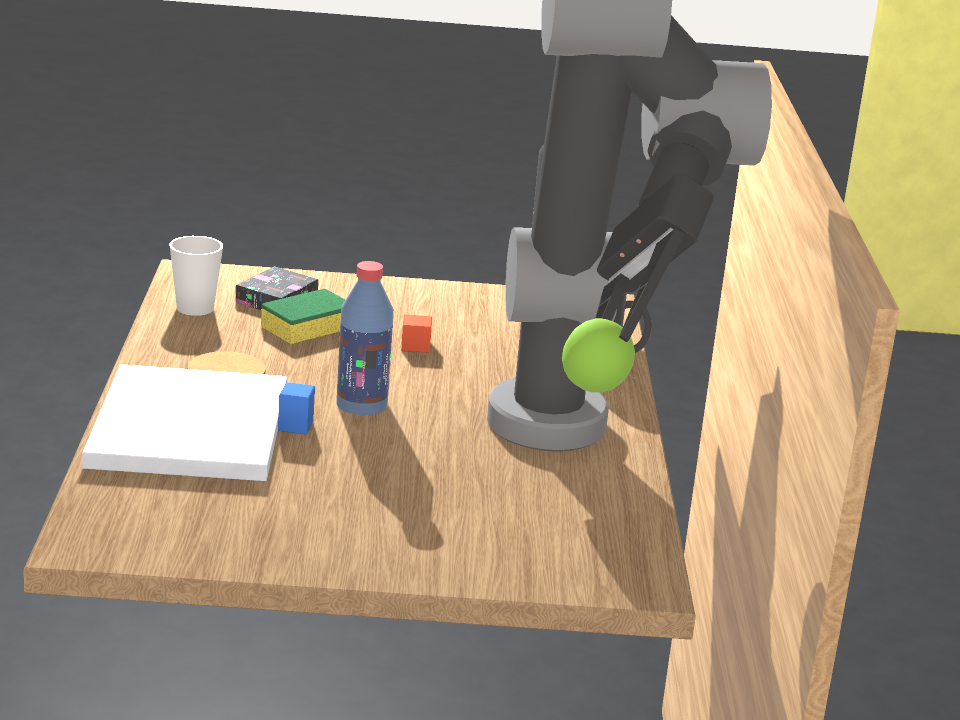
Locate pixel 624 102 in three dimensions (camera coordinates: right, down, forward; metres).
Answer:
(0.151, -0.270, 1.944)

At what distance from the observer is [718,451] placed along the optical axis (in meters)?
2.54

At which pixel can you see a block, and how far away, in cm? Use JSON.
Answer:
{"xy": [296, 408], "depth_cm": 212.1}

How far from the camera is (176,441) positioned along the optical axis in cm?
204.9

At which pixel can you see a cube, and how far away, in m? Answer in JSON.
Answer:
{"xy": [416, 333], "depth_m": 2.358}

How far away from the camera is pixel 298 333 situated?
92.88 inches

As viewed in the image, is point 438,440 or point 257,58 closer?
point 438,440

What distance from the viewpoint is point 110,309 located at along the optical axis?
4.17 meters

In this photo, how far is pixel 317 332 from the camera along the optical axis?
7.809 feet

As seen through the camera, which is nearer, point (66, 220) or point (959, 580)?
point (959, 580)

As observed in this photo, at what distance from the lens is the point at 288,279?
98.06 inches

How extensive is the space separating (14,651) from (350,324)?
1084mm

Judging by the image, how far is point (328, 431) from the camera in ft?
7.04

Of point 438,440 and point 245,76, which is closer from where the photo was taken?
point 438,440

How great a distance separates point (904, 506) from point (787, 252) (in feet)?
5.18

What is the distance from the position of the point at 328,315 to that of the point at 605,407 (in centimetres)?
41.2

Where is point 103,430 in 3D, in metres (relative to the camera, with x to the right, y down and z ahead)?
(-0.418, 0.078, 2.059)

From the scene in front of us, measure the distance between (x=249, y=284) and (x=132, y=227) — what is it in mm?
2264

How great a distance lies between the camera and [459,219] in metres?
4.89
